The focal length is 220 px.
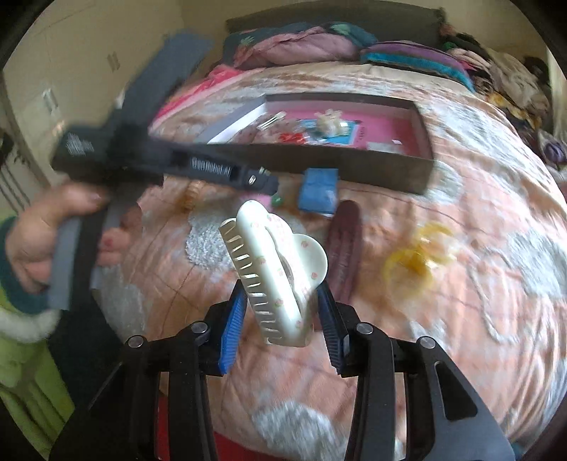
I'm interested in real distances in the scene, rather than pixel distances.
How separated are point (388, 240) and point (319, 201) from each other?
2.62 inches

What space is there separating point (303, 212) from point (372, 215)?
2.48 inches

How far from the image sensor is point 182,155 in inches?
3.94

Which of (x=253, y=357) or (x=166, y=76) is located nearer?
(x=166, y=76)

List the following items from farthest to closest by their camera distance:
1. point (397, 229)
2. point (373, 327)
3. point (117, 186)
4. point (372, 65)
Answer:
point (372, 65)
point (397, 229)
point (117, 186)
point (373, 327)

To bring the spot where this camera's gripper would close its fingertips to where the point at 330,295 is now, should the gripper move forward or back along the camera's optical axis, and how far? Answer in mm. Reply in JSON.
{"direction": "back", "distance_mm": 29}

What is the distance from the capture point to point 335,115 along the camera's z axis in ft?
0.853

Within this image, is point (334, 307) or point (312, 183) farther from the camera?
point (312, 183)

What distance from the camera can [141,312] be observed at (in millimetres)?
170

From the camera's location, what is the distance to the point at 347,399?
10.1 cm

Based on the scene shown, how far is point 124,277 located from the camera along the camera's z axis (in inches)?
7.76

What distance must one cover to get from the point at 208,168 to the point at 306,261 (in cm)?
7.4

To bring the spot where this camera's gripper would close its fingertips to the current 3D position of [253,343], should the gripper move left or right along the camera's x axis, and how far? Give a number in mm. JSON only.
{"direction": "left", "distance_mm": 20}

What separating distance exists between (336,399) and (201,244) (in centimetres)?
17.2

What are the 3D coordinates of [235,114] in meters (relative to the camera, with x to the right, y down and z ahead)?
(-0.081, -0.206, 0.336)

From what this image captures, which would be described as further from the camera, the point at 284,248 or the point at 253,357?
the point at 253,357

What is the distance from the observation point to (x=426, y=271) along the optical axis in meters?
0.126

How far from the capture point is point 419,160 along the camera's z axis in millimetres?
158

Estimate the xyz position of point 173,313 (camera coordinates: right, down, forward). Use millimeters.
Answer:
(-92, 68, 159)

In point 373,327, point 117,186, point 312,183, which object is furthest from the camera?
point 312,183

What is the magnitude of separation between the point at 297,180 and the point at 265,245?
0.142 m

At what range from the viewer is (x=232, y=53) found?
1034mm

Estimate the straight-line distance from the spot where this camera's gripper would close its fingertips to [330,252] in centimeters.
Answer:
5.4

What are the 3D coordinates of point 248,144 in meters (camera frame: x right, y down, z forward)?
(-0.036, -0.096, 0.224)

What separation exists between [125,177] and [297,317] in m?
0.120

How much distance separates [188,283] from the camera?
0.568ft

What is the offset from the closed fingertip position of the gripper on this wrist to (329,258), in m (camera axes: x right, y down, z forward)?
(0.035, -0.017, 0.031)
